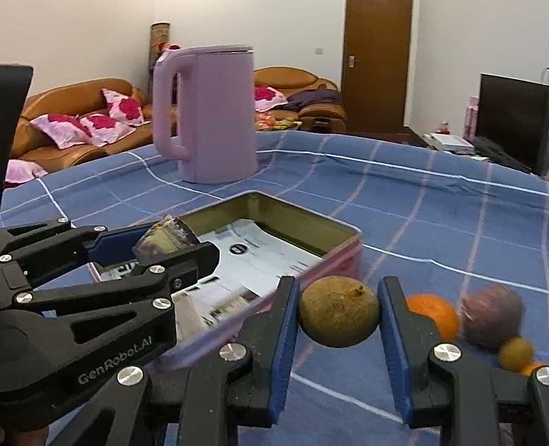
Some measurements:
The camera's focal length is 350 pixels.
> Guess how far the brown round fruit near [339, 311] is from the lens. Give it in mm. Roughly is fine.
102 mm
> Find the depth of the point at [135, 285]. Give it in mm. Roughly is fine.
130 mm
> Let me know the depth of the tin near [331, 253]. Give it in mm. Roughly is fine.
255 mm
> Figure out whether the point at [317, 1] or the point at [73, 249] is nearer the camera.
The point at [73, 249]
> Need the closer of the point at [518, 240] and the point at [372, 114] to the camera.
The point at [518, 240]
